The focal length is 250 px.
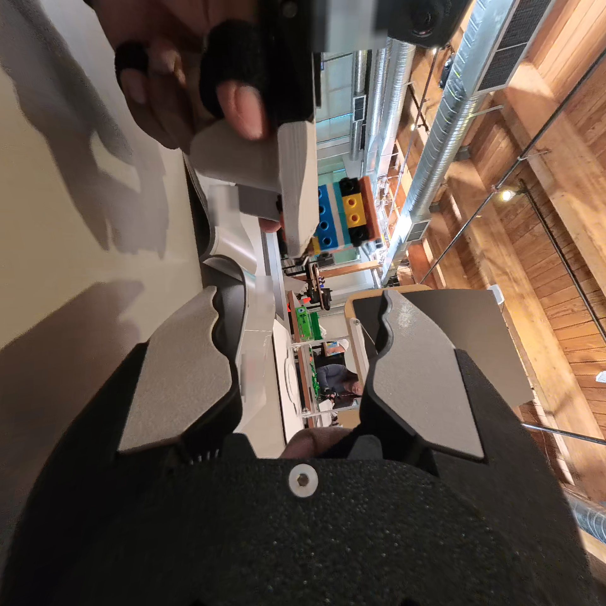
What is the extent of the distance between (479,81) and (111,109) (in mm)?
3174

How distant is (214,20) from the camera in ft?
0.346

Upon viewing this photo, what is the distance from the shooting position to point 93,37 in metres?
0.158

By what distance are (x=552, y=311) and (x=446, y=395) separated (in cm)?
409.9

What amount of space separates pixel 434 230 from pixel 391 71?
273.3cm

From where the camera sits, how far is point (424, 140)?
4.463m

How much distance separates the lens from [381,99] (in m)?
4.840

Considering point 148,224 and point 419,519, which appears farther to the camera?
point 148,224

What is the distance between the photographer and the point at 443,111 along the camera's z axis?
276.5 cm

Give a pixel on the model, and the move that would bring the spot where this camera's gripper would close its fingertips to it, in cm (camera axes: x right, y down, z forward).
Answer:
(344, 216), offset (2.2, -3.6, -1.5)

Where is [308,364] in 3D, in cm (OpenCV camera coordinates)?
(3.9, 46.1, 189.9)

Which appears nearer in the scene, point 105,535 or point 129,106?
point 105,535

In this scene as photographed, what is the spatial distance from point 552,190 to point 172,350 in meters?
3.288

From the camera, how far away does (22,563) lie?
0.042 meters

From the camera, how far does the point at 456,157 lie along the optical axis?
12.416 feet

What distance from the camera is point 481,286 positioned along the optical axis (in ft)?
13.869

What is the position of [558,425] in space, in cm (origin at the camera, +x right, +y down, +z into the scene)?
(277.6, 133.6, 276.3)

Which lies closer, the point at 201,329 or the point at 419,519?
the point at 419,519
